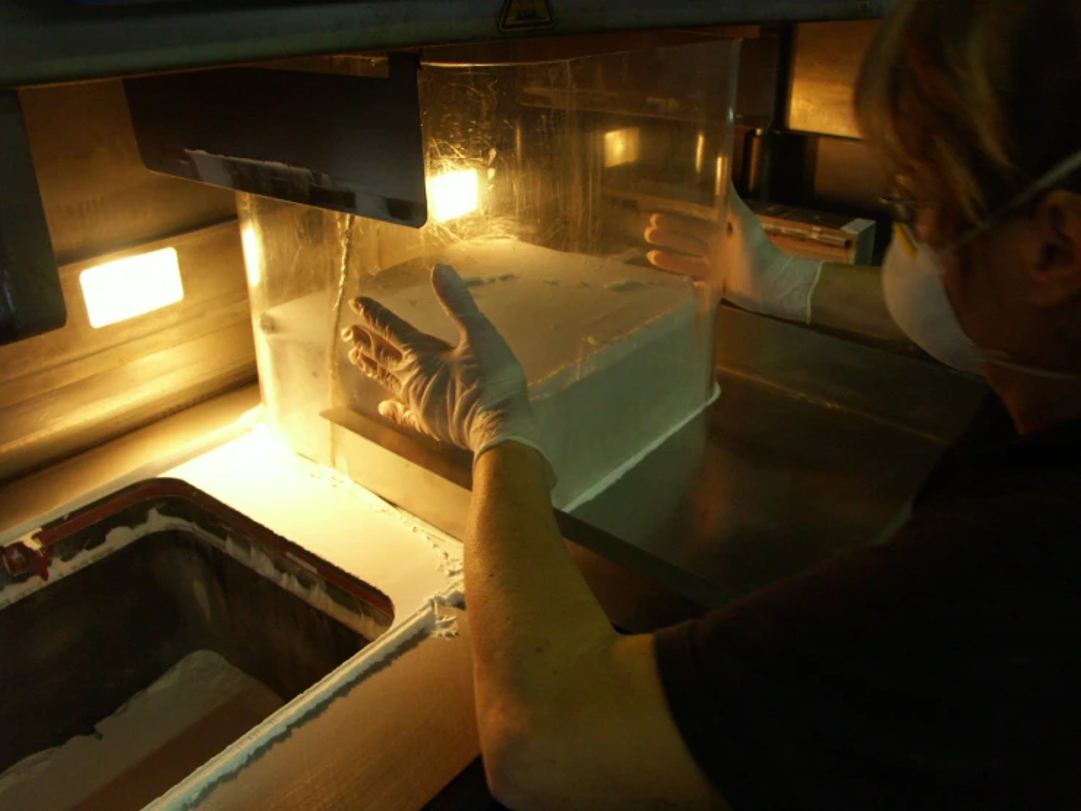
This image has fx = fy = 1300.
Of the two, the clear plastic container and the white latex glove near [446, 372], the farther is the clear plastic container.
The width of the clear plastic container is 369 mm.
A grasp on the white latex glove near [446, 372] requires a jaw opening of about 98 mm.
